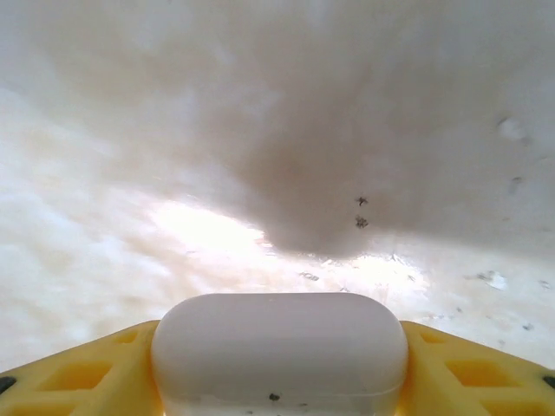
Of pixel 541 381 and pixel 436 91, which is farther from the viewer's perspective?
pixel 436 91

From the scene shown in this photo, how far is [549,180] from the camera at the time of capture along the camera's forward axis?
110 millimetres

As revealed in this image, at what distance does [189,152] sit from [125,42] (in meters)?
0.043

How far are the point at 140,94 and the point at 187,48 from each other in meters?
0.024

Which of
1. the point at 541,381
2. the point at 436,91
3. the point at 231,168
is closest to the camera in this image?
the point at 541,381

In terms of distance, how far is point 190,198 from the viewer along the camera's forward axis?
0.135 meters

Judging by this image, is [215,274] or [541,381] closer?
[541,381]

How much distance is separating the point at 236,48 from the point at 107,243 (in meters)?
0.099

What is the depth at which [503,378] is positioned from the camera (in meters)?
0.067

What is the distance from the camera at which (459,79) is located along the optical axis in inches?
4.11

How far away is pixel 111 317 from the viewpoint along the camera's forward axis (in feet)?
0.538

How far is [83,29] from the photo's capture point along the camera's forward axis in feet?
0.391

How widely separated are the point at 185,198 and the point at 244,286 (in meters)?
0.044

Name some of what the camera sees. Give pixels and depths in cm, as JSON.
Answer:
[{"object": "charging case", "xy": [279, 342], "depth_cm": 6.9}]

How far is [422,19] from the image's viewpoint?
101 millimetres

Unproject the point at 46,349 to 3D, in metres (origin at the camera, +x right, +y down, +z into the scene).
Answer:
(-0.124, 0.074, 0.181)

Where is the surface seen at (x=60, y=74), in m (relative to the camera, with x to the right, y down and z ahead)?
(-0.082, -0.051, 0.126)

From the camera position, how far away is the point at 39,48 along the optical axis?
0.408 ft
